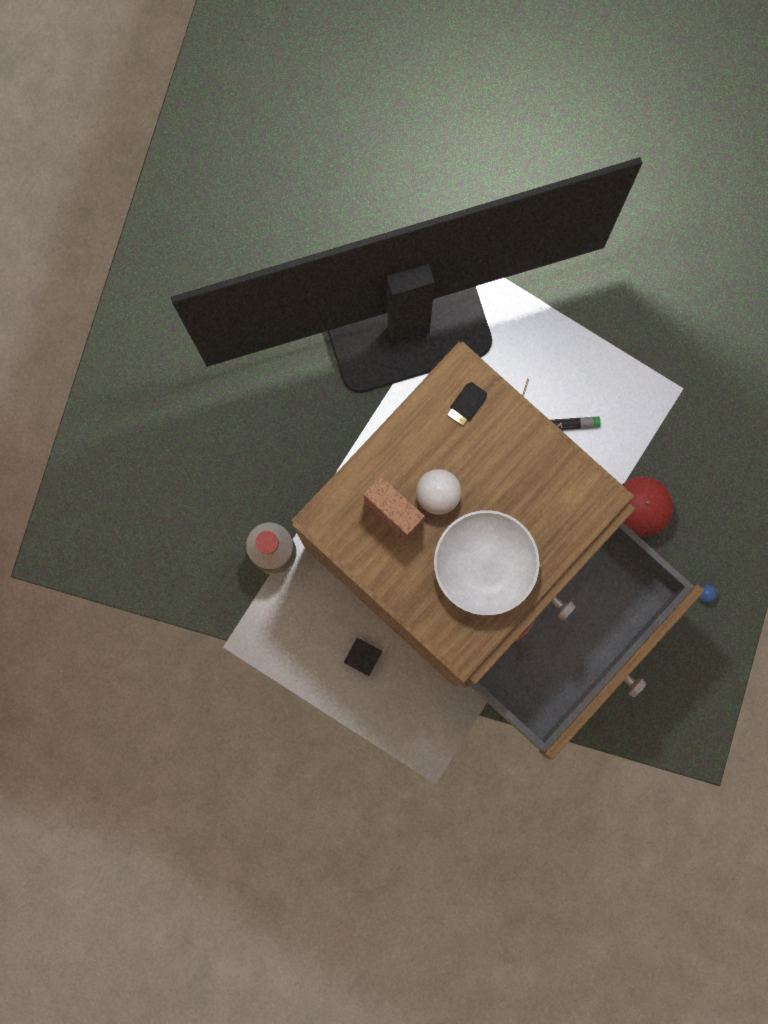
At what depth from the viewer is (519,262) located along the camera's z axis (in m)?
2.187

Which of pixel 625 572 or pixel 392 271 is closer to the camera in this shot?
pixel 392 271

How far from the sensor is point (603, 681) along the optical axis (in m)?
2.079

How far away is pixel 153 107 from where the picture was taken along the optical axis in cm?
330.1

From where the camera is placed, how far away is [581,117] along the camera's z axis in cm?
236.0

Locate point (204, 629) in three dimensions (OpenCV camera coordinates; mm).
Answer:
(-250, 163, 2274)

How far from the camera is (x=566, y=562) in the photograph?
77.62 inches

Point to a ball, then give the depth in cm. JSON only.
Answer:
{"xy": [438, 491], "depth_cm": 192.8}

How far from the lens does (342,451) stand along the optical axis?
2.303 meters

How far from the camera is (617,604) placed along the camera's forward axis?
216.5cm

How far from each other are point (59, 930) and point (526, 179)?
1692mm

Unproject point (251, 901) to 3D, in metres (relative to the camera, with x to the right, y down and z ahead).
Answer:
(-0.252, 0.740, 3.110)

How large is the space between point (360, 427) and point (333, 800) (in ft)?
3.494

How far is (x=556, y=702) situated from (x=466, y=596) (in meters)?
0.276

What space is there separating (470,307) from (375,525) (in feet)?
1.559

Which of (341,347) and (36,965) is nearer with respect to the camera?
(341,347)

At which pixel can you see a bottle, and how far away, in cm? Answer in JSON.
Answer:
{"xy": [271, 548], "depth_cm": 214.2}

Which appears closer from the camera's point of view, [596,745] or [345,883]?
[596,745]

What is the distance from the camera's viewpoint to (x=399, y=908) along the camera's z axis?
3106mm
